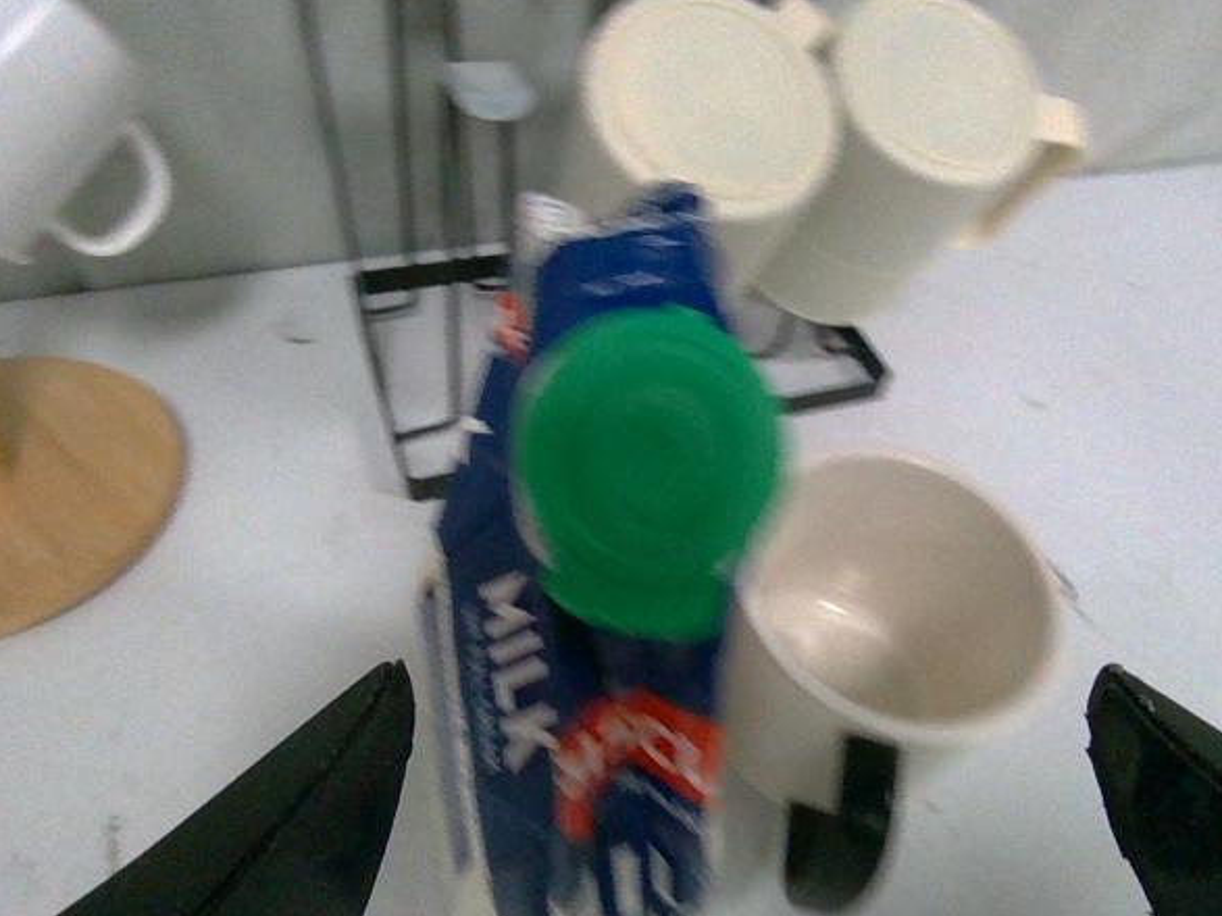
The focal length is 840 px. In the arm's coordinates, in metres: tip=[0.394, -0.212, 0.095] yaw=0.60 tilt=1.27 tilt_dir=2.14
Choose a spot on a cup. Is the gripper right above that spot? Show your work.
Cup: at (65, 82)
Going straight down, the gripper lands at: (728, 682)
Error right in the picture: about -0.164 m
Error up in the picture: about 0.169 m
Picture right, in the arm's axes = (cos(yaw), sin(yaw)) = (cos(0.60), sin(0.60)) = (0.825, 0.565)
Picture up, in the arm's axes = (-sin(yaw), cos(yaw)) = (-0.565, 0.825)
Move = error right * picture right + error up * picture up = -0.164 * (0.825, 0.565) + 0.169 * (-0.565, 0.825) = (-0.231, 0.047) m
Target = tip + move = (0.394, -0.212) + (-0.231, 0.047) = (0.163, -0.165) m
Distance to move = sqrt((-0.231)^2 + 0.047^2) = 0.236 m
Lined up (within 0.02 m)? 0.236 >= 0.02, so no
